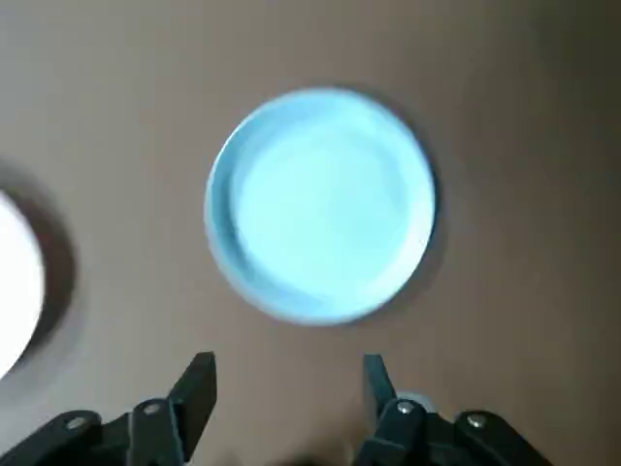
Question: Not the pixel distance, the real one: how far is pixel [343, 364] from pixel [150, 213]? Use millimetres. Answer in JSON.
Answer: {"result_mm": 208}

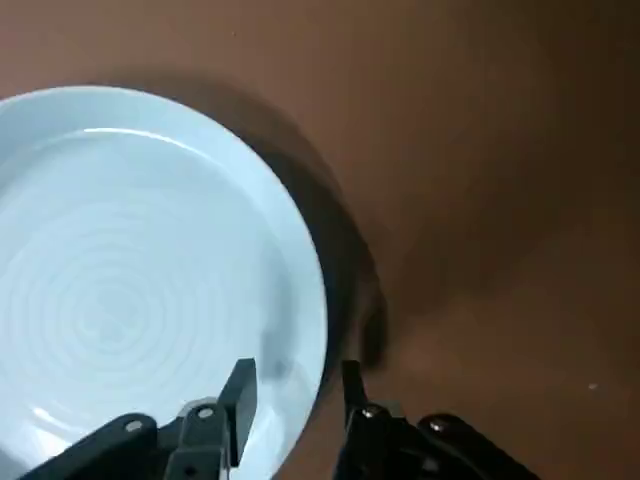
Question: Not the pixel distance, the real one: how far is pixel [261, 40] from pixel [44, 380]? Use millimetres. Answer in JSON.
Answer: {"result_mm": 173}

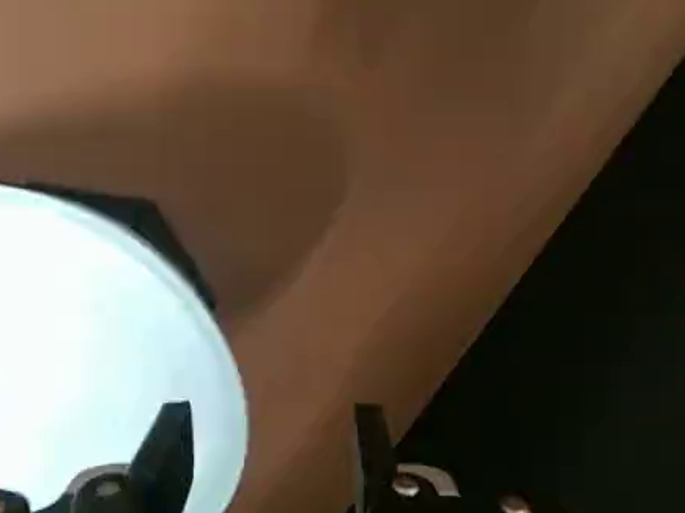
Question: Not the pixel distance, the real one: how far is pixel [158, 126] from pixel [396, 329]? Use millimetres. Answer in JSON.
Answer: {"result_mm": 310}

